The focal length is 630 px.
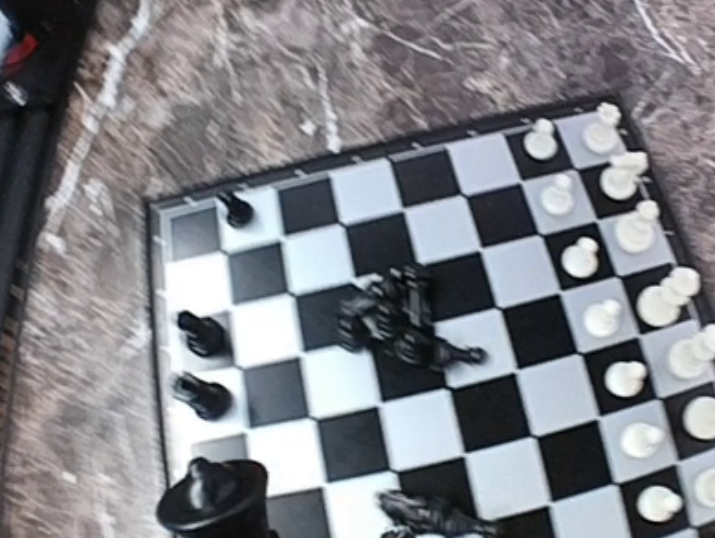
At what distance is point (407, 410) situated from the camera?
11.08 inches

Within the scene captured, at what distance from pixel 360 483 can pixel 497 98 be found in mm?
232

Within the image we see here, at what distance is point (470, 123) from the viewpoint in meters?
0.337

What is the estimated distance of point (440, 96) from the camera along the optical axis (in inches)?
14.42

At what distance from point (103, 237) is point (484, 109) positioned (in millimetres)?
240

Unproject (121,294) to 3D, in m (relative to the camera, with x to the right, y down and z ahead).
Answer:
(-0.133, 0.015, 0.339)

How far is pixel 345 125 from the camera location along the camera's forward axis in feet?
1.200

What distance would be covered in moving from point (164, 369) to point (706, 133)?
0.337 meters

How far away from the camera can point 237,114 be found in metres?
0.379

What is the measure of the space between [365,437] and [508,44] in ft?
0.839

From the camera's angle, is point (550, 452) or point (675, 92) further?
point (675, 92)

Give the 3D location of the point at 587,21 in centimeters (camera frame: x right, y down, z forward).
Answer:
(15.5, -16.2, 37.7)

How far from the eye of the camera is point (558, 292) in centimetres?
29.4

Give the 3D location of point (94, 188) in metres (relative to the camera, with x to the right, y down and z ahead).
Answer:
(-0.166, -0.050, 0.371)

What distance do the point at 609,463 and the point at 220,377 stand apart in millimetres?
187

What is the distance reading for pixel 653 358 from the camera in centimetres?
27.5

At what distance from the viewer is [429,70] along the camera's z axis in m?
0.375

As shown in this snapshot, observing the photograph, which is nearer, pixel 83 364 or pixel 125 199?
pixel 83 364

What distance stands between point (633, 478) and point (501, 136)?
188 millimetres

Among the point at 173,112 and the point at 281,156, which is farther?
the point at 173,112

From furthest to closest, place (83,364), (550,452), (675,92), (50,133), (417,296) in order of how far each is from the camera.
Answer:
(50,133), (675,92), (83,364), (417,296), (550,452)

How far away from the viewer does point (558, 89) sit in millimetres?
359

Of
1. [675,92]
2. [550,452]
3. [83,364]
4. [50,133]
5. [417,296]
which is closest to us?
[550,452]
